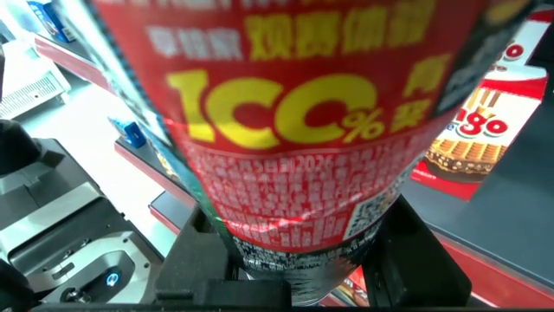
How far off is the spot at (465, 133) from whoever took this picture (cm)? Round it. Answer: Roughly 24 centimeters
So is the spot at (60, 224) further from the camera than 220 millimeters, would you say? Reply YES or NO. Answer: YES
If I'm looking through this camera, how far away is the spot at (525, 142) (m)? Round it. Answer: Roughly 0.33 meters
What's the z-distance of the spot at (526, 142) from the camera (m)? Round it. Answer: Roughly 0.33 meters
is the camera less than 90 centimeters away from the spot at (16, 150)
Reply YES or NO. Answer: YES
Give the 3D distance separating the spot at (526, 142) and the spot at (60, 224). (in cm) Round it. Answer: Roughly 66 centimeters
